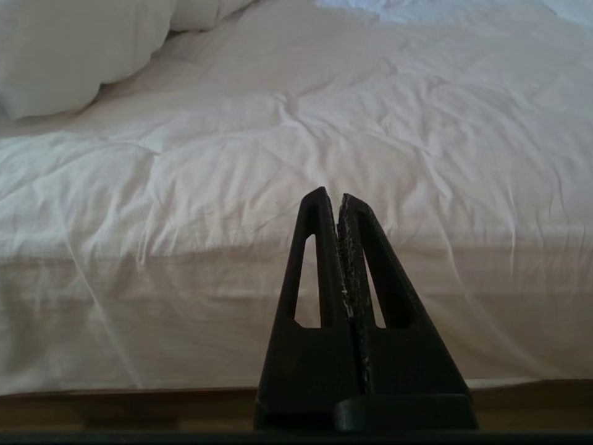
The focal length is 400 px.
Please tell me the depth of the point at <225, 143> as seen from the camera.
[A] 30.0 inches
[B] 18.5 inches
B

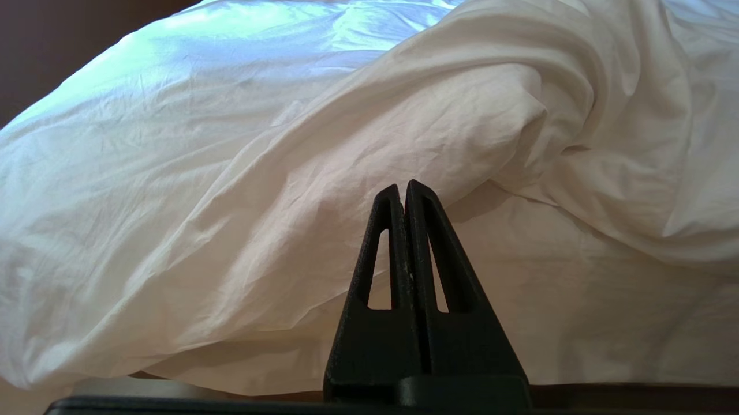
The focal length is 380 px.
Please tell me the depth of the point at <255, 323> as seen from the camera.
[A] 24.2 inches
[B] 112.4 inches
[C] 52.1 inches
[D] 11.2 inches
D

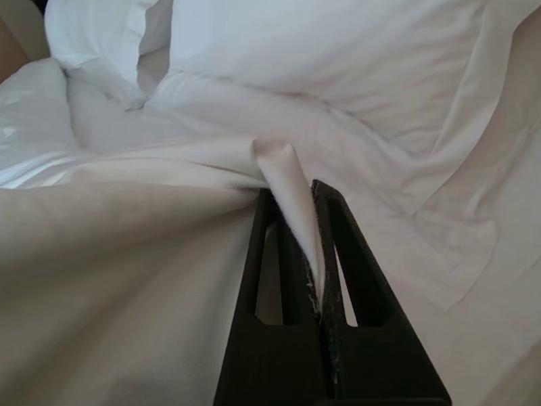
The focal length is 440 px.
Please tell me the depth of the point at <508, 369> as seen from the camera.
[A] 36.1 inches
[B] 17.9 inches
B

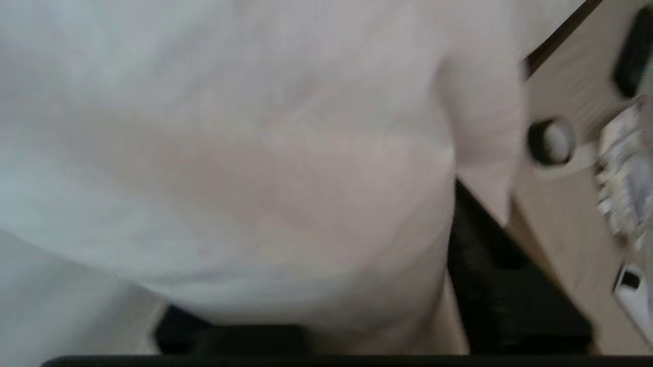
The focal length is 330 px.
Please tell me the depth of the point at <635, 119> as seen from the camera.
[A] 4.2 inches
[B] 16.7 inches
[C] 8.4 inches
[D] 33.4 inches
B

